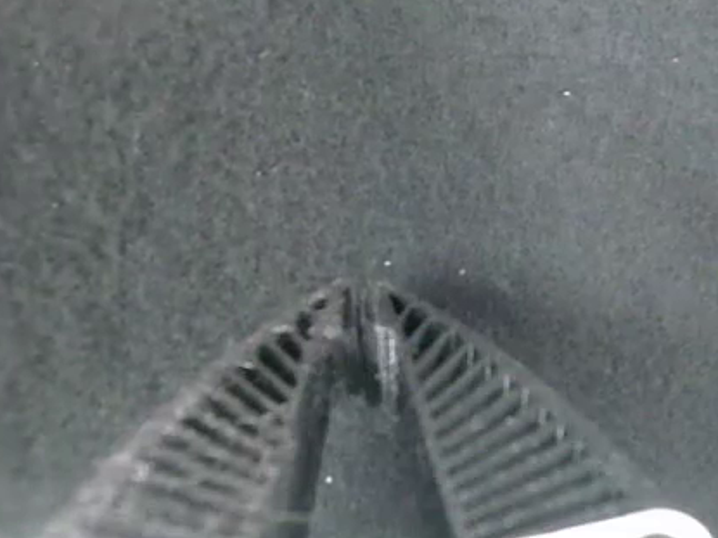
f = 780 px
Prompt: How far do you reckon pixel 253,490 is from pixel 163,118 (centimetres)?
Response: 8.3 centimetres

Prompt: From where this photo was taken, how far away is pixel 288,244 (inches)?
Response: 6.0 inches

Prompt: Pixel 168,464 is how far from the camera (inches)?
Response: 3.7 inches

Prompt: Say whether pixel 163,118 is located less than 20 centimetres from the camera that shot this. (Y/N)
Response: Y

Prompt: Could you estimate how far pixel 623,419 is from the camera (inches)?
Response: 6.1 inches

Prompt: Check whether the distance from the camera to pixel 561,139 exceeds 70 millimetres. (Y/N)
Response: Y

